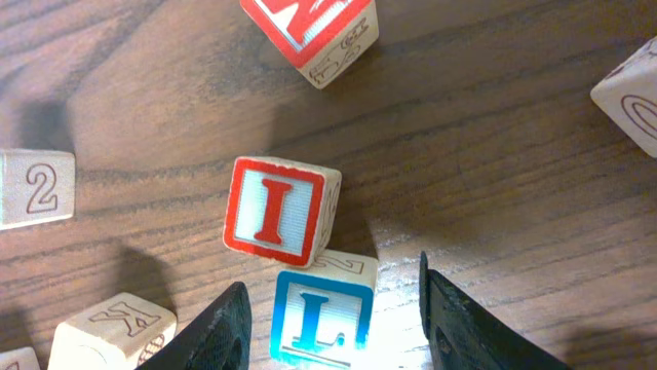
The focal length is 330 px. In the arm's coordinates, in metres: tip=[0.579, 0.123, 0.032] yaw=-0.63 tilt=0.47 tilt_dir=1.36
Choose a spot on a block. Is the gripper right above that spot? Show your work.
Block: at (283, 190)
Going straight down, the gripper lands at: (328, 299)
Offset right in the picture ≈ -0.014 m
Offset up in the picture ≈ 0.032 m
Picture right, in the arm's axes = (cos(yaw), sin(yaw)) = (cos(-0.63), sin(-0.63)) = (0.808, -0.589)
Picture up, in the arm's axes = (-sin(yaw), cos(yaw)) = (0.589, 0.808)
Move = offset right × picture right + offset up × picture up = -0.014 × (0.808, -0.589) + 0.032 × (0.589, 0.808) = (0.008, 0.034) m
Goal = tip + move = (0.579, 0.123) + (0.008, 0.034) = (0.587, 0.157) m
Length of the move = √(0.008² + 0.034²) = 0.035 m
Lined up (within 0.02 m)? 0.035 ≥ 0.02, so no
